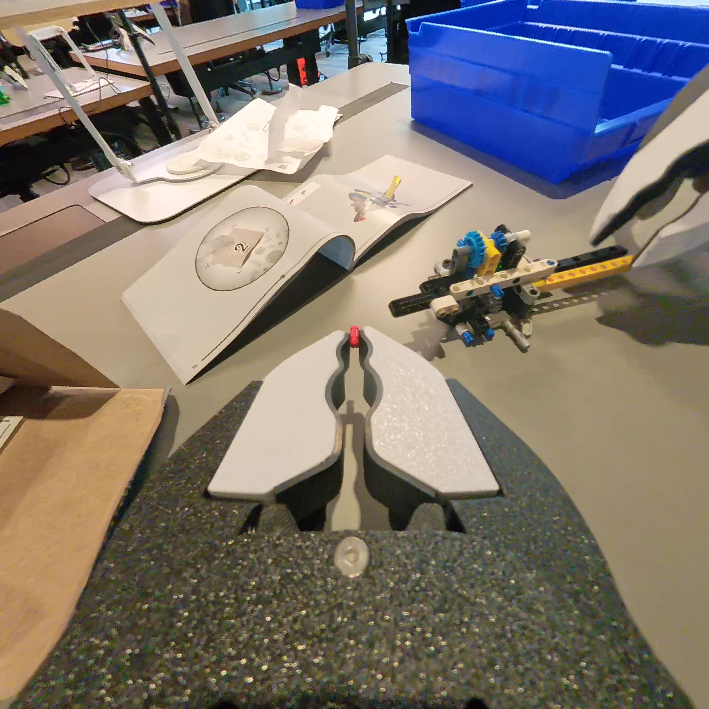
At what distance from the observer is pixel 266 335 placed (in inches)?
8.80

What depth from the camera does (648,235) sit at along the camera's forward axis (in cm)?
25.8

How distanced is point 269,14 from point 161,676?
9.205 feet

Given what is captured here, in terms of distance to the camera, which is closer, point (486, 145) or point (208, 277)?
point (208, 277)

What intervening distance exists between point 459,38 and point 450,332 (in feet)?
1.16

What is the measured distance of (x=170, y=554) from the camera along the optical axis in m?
0.05

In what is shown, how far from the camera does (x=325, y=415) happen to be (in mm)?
82

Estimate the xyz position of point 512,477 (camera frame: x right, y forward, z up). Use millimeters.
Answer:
(35, 66, -27)

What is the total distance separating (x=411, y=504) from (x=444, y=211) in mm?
308

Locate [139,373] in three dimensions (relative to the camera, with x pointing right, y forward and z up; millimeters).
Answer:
(-152, 210, -14)

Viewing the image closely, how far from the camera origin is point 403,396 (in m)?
0.09

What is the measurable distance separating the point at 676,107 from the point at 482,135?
0.23m

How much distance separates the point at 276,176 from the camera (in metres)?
0.38

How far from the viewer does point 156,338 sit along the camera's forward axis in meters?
0.23

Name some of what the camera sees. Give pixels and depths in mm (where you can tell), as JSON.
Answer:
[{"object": "lego model", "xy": [487, 280], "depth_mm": 183}, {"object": "open instruction booklet", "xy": [245, 268], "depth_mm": 229}, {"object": "brown cardboard box", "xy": [57, 479], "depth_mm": 167}, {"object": "grey table", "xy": [537, 441]}, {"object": "blue bin", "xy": [537, 96], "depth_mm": 289}]

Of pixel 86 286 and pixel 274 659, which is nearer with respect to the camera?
pixel 274 659

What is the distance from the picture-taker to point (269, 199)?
261 millimetres
